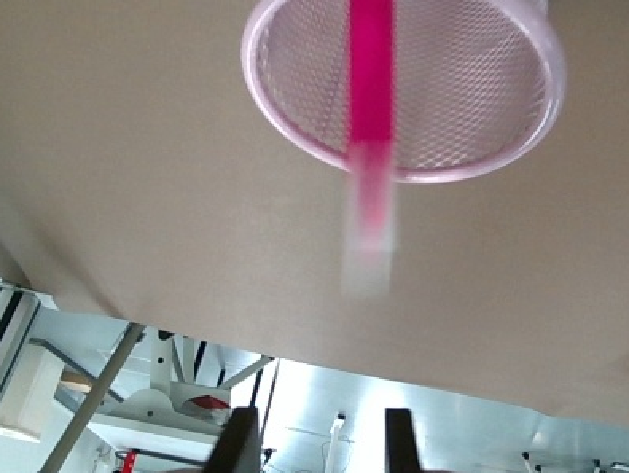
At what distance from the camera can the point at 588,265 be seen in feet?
1.372

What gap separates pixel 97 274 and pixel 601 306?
18.74 inches

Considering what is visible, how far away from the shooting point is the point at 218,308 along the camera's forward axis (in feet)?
2.187

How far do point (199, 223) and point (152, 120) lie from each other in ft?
0.430

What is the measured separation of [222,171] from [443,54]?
0.223 meters

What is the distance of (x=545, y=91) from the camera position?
14.9cm

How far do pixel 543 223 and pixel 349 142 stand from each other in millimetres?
249

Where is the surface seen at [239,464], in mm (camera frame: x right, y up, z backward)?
(-16, -49, -137)

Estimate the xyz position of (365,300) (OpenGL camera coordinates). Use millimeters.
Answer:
(47, -58, -564)

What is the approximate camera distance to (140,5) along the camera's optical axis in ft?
0.930

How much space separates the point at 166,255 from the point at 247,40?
1.410 feet

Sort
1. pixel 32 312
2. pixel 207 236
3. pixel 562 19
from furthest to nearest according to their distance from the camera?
pixel 32 312 > pixel 207 236 > pixel 562 19

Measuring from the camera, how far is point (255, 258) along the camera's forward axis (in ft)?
1.718

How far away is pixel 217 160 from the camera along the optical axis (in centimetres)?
39.2

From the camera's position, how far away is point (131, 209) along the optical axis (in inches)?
19.15

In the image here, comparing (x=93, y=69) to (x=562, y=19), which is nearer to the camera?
(x=562, y=19)

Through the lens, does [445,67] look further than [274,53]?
Yes

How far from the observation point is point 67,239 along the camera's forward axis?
22.52 inches

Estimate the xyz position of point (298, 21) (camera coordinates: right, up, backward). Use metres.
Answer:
(-0.004, 0.060, -0.169)

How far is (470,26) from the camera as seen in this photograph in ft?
0.663

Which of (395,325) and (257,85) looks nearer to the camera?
(257,85)

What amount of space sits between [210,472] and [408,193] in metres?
0.274

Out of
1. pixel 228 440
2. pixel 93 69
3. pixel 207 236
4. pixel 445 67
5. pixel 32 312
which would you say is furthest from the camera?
pixel 32 312
